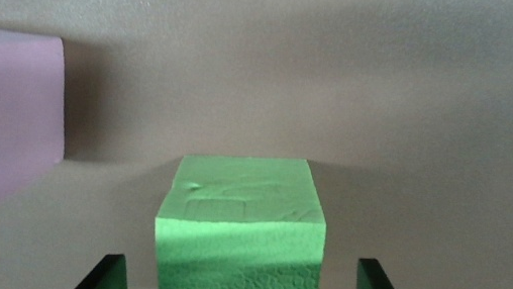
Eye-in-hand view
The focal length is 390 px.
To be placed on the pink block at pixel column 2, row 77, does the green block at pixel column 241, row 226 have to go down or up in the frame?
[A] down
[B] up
B
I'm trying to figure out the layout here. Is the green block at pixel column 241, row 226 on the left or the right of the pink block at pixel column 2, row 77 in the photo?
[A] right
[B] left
A
